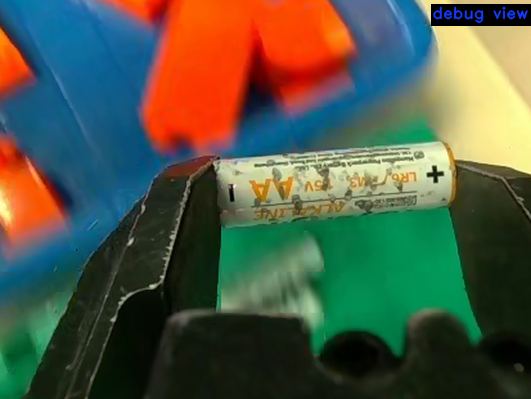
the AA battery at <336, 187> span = 47 millimeters
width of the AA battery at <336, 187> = 13 millimeters
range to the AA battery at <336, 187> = 97 millimeters
